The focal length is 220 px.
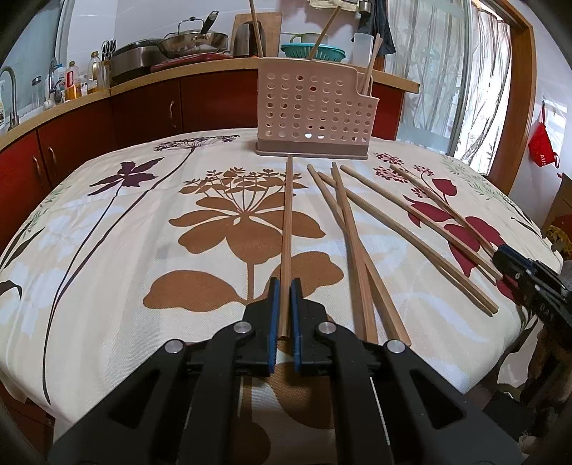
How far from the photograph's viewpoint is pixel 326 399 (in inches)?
3.12

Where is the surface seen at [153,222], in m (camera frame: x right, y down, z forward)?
(-0.120, -0.008, 0.174)

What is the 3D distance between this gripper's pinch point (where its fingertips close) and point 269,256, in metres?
0.029

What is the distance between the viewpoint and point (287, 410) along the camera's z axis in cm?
7.5

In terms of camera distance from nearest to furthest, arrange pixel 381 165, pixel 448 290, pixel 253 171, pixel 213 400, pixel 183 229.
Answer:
pixel 213 400, pixel 448 290, pixel 183 229, pixel 253 171, pixel 381 165

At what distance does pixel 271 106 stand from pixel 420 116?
149.7 centimetres

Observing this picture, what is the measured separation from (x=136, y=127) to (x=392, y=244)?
92.6 centimetres

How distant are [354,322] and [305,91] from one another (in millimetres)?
278

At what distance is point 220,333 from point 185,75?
764 mm

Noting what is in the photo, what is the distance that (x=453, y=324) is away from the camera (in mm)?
107

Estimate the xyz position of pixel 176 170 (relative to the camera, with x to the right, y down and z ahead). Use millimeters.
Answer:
(-146, -81, 263)

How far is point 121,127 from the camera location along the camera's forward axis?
642mm

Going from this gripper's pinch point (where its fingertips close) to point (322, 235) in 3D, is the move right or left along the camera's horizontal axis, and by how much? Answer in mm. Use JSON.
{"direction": "right", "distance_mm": 30}

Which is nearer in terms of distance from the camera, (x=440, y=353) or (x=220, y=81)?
(x=440, y=353)

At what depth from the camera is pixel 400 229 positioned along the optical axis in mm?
180

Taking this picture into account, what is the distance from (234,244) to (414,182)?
270 millimetres

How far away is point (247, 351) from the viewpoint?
6.9 cm

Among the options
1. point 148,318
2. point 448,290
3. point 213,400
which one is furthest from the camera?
point 448,290

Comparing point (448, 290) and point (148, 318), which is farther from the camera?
point (448, 290)

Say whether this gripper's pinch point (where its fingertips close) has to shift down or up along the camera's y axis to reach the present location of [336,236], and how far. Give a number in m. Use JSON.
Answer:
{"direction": "up", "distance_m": 0.031}

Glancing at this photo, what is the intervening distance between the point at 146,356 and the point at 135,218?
0.461ft

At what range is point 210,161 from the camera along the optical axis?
28.9cm

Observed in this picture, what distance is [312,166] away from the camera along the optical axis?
0.275 metres

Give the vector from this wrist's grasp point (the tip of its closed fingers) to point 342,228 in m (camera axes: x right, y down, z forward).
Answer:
(0.048, -0.037, 0.051)

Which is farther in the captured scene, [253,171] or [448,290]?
[253,171]

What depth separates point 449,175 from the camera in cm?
34.0

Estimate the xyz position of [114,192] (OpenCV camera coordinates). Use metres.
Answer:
(-0.218, -0.049, 0.216)
